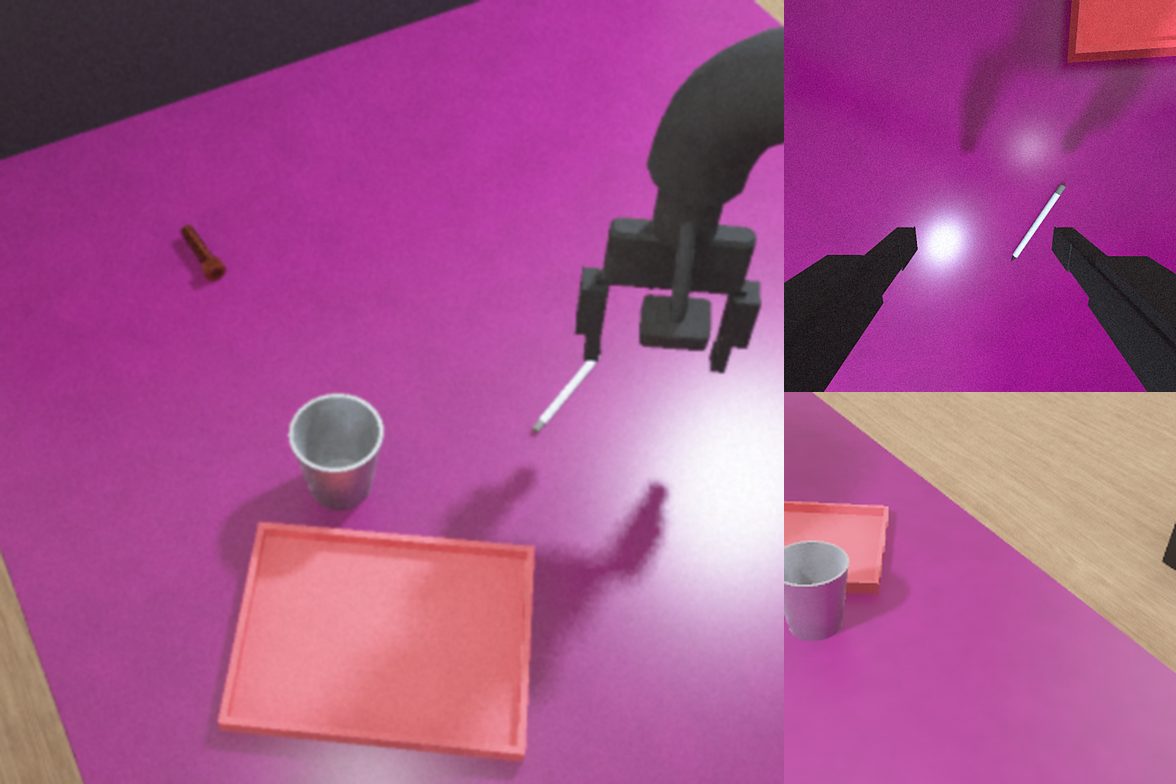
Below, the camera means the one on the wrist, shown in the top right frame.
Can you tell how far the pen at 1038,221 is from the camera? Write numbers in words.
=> two hundred twenty-two millimetres
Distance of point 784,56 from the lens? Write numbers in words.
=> one hundred ninety-five millimetres
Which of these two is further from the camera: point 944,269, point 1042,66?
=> point 944,269
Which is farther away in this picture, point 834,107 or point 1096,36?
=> point 834,107
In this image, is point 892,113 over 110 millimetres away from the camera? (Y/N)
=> Y
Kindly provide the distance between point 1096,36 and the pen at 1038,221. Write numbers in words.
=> two hundred eleven millimetres
